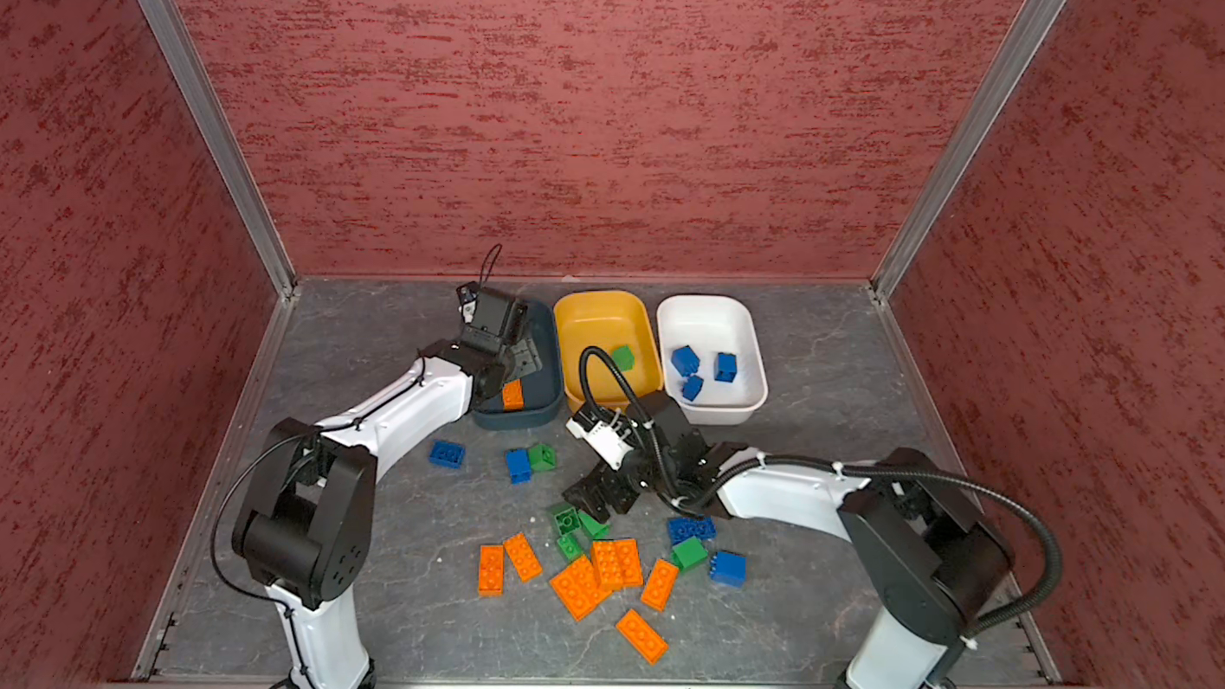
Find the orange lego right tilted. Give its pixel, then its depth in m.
(660, 584), 0.866 m
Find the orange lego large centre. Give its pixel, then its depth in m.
(579, 588), 0.863 m
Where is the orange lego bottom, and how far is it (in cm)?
(647, 641), 81.8 cm
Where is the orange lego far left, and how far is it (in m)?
(490, 576), 0.865 m
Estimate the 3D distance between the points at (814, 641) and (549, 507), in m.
0.398
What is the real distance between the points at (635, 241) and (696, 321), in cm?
19.4
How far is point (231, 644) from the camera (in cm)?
82.3
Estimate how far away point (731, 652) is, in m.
0.817
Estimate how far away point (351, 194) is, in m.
1.120
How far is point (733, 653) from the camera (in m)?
0.817
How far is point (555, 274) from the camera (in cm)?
126.9
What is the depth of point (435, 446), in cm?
98.7
